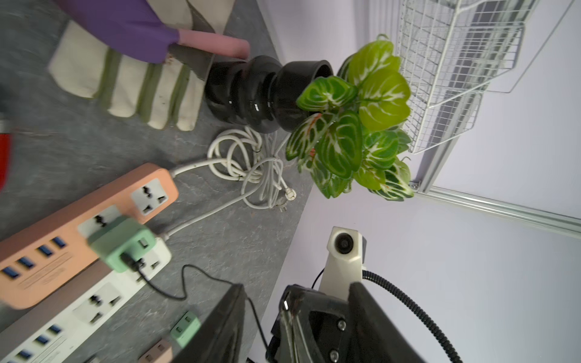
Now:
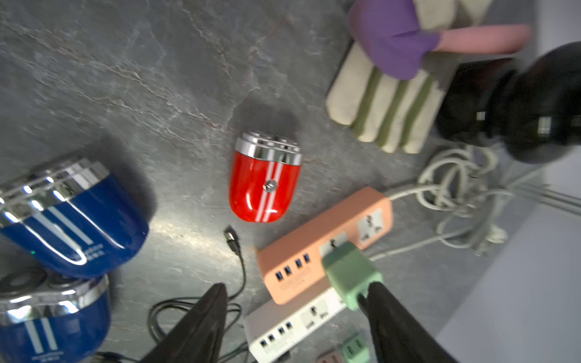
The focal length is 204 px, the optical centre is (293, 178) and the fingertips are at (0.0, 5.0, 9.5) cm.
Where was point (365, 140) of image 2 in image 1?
[121, 115]
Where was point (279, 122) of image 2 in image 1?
out of view
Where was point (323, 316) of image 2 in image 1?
[116, 302]
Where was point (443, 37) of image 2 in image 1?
[180, 35]
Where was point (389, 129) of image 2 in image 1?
[151, 107]
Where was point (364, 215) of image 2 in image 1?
[136, 186]
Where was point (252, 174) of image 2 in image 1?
out of view
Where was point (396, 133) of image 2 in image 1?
[163, 112]
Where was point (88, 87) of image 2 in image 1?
out of view
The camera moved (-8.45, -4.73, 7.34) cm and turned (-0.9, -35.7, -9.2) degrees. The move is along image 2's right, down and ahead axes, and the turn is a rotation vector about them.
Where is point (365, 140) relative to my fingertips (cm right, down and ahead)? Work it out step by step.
Same point in image 1: (121, 115)
Lens distortion: small
With the camera's turn undone = (121, 115) rotated by (0.9, 35.7, 9.2) degrees = (285, 114)
Disparity in x = 285 - 365 = -80 px
Pixels from centre = 285 - 293 = -8 px
Depth = (focal length * move right - pixels from centre * move ahead) / disparity = (204 * (-8.45) - (-8) * 7.34) / (-80) = (-1723.8 - (-58.72)) / (-80) = -1665.08 / (-80) = 20.8 cm
Right of the camera ≈ 7.4 cm
Down from the camera ≈ -3.7 cm
Offset = (right, down, depth) - fingertips = (7.4, -3.7, 20.8) - (0.0, 5.0, 9.5) = (7.4, -8.7, 11.3) cm
Between the fingers? no
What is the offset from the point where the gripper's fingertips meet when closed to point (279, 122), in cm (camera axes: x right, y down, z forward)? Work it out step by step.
Same point in image 1: out of view, so can't triangulate
Depth by eye ≈ 17.8 cm
Right of the camera ≈ -1.2 cm
Down from the camera ≈ -4.6 cm
Offset = (right, down, depth) - fingertips = (-1.2, -4.6, 17.8) - (0.0, 5.0, 9.5) = (-1.2, -9.6, 8.3) cm
Between the fingers? no
